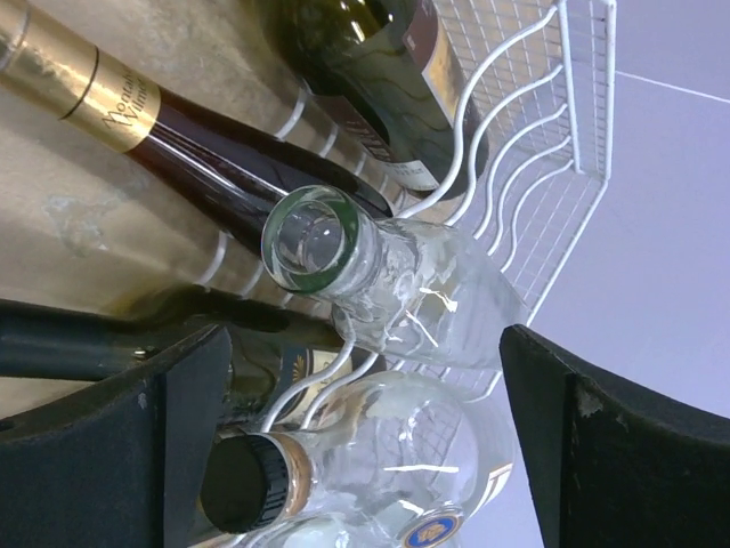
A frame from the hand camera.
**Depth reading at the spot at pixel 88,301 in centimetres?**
24.6cm.

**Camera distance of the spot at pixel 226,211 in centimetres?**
22.5cm.

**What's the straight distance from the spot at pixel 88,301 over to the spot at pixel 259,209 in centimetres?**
10.0cm.

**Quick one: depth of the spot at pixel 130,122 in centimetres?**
17.4cm.

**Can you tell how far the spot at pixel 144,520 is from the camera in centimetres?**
9.3cm.

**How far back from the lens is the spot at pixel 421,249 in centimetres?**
17.5cm.

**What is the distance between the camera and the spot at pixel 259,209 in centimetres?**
23.0cm.

